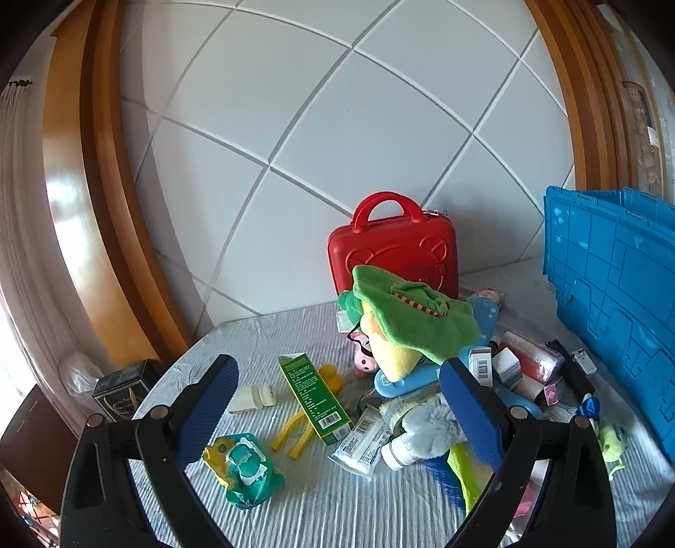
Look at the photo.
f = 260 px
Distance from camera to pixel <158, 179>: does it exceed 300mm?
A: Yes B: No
A

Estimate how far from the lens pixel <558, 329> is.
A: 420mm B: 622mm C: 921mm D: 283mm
A

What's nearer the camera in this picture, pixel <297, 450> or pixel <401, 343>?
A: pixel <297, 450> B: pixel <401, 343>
B

